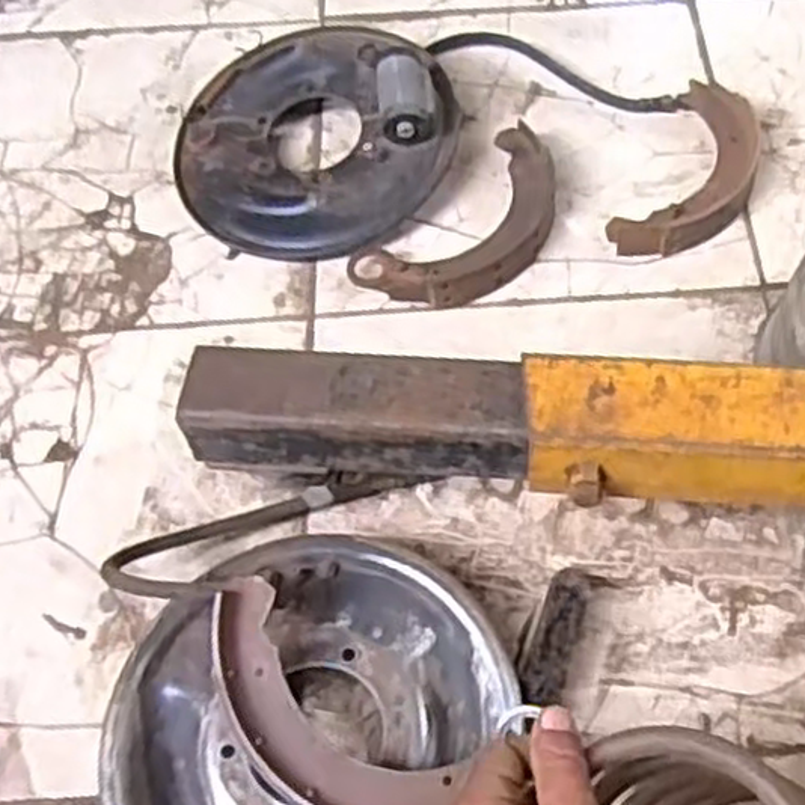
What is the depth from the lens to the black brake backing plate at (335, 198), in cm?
104.4
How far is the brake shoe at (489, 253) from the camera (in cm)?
99.9
